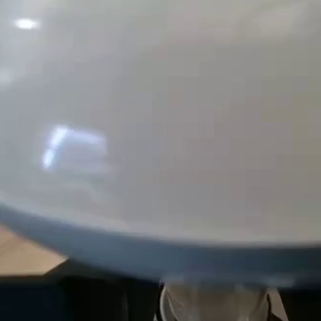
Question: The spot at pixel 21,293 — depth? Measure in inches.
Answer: 1.4 inches.

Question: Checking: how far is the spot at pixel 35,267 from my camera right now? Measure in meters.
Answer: 0.229 meters.

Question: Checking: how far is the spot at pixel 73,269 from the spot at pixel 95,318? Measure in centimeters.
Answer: 1.8 centimeters.

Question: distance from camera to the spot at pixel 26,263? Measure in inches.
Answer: 9.1 inches.

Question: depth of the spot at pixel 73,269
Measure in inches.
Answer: 2.4 inches.

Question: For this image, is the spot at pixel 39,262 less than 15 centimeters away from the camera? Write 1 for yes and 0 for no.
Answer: 0

